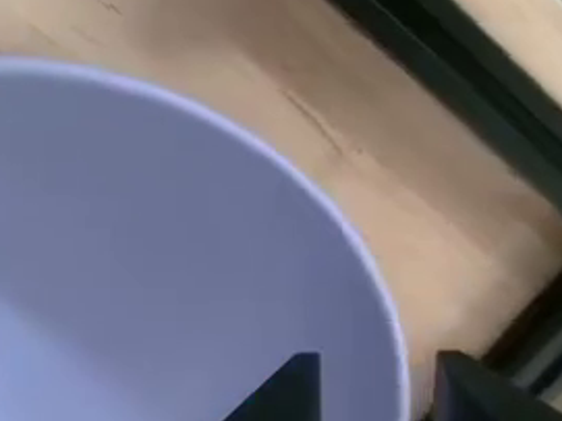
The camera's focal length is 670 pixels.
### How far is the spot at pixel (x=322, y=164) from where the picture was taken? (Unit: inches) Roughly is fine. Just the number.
8

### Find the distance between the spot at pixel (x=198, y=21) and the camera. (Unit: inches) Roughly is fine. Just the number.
7

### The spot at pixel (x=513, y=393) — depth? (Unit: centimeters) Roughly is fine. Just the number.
8

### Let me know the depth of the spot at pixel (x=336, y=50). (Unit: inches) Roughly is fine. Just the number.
8

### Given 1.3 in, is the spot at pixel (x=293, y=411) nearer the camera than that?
nope

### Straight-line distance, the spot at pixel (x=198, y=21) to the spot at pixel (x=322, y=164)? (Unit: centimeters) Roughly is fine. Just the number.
5

